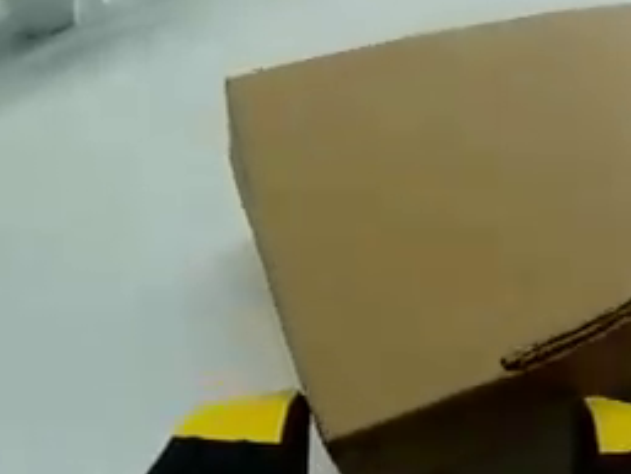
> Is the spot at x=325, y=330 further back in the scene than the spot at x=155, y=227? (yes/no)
No.
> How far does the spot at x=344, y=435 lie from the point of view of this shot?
9.5 cm.
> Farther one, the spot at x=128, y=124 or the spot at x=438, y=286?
The spot at x=128, y=124.
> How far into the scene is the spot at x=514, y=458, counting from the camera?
18.3 cm.
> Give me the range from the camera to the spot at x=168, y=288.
26.1 cm.
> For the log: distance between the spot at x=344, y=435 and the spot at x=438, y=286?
4.0 cm.
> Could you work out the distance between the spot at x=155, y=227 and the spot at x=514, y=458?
21.8 cm.
